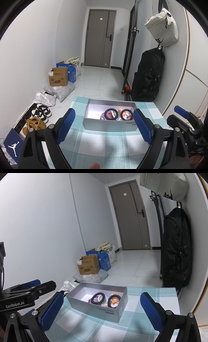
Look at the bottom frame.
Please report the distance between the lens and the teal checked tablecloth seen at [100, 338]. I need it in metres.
0.16 metres.
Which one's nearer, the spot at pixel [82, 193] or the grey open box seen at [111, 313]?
The grey open box seen at [111, 313], it seems.
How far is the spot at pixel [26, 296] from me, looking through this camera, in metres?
It's 0.08 metres away.
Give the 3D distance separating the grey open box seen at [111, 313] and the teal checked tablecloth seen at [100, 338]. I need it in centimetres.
It comes to 8 centimetres.
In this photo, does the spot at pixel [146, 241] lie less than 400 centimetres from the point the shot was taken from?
yes
